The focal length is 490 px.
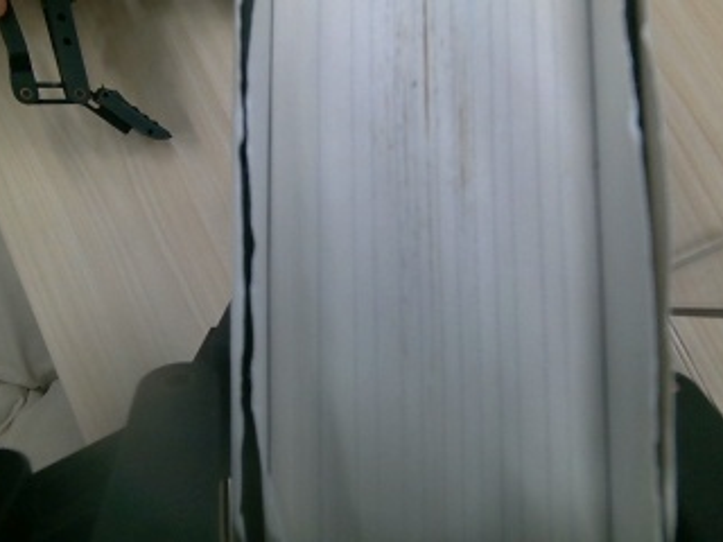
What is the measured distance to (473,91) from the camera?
0.208 feet

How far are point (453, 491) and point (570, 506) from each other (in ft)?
0.05

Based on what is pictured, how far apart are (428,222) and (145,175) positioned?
253 mm

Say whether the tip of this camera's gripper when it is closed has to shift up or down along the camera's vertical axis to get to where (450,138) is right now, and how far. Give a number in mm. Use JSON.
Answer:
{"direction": "up", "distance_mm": 23}

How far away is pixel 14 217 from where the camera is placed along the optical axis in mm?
272

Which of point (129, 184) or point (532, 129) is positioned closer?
point (532, 129)

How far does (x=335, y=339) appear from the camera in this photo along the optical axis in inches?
2.48

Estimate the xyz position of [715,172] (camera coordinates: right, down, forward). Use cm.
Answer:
(18.6, -5.2, 26.5)

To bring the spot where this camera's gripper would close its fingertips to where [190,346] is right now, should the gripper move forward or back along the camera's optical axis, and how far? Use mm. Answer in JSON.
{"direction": "forward", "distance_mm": 150}

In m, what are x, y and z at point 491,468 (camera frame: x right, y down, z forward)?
(0.016, 0.025, 0.062)

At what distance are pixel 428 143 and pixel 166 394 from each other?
0.05 m

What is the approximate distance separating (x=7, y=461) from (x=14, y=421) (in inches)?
14.25

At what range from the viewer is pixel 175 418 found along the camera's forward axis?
0.07 metres

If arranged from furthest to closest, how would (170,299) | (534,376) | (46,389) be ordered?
(46,389) > (170,299) > (534,376)

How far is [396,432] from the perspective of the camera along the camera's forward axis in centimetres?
6.2

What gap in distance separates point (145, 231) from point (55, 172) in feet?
0.21

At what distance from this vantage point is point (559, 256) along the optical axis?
62mm

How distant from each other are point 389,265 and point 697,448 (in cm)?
4.5

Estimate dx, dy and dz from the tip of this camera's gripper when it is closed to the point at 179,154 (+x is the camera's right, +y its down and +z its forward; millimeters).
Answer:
(-107, -73, 162)

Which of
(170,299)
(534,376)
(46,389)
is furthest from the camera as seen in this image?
(46,389)

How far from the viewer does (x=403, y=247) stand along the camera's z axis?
6.3 centimetres

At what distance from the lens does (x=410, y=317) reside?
0.06 m

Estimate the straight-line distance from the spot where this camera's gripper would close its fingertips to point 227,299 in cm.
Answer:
17.2

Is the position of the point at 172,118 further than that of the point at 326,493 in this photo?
Yes

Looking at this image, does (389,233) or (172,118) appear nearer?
(389,233)

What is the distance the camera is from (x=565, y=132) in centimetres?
6.2

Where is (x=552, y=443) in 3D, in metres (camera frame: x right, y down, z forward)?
(0.023, 0.021, 0.061)
